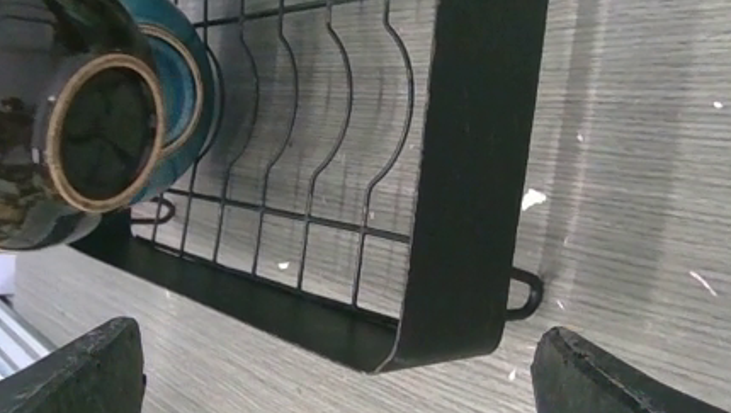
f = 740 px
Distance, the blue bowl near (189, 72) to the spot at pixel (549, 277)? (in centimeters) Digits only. 19.2
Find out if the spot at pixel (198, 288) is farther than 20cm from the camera yes
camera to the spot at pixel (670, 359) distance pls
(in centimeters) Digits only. 21.7
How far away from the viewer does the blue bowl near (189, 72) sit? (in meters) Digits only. 0.344
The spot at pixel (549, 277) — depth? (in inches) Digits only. 9.8
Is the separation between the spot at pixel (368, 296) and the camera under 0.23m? no
